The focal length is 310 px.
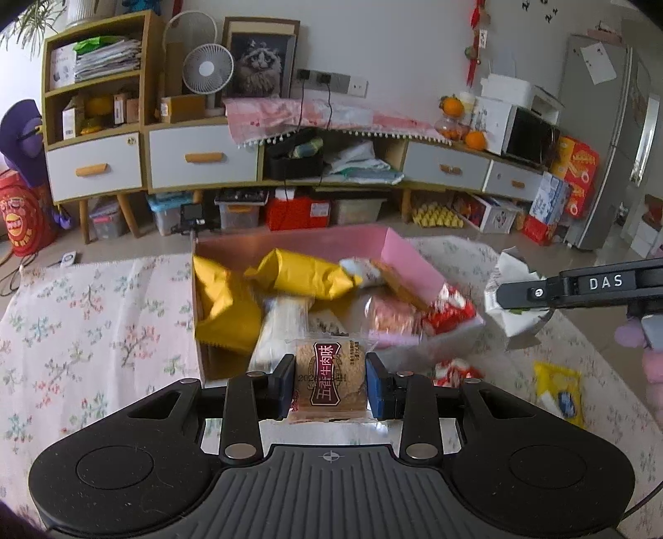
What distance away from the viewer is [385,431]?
0.712 feet

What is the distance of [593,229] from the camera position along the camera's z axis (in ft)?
4.80

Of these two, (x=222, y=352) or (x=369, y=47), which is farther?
(x=369, y=47)

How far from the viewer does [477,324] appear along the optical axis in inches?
10.58

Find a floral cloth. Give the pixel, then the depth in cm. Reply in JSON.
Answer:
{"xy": [83, 315], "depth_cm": 26.0}

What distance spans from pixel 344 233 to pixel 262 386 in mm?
311

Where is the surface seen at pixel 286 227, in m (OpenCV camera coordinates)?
(-0.172, -0.221, 1.128)

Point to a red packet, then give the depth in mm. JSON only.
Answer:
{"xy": [453, 369], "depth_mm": 229}

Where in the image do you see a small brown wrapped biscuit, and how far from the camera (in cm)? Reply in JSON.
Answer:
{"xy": [330, 384], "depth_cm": 13.0}

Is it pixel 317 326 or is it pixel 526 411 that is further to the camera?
pixel 317 326

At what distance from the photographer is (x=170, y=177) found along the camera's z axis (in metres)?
0.86

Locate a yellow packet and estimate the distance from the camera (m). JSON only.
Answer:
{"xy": [559, 392], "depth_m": 0.235}

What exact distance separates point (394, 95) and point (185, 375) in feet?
4.59

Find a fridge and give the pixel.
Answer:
(600, 137)

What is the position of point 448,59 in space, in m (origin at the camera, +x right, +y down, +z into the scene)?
(0.562, -1.096, 1.122)

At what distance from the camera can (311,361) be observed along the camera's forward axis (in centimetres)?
13.4

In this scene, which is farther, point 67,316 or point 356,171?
point 356,171

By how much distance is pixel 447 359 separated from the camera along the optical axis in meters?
0.28

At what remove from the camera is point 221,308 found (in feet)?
0.76

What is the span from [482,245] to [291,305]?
1.364ft

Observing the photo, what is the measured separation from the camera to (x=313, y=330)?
0.25 metres

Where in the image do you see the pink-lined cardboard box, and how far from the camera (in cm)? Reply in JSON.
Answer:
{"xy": [418, 261], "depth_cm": 36.2}

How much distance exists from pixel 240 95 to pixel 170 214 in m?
0.52
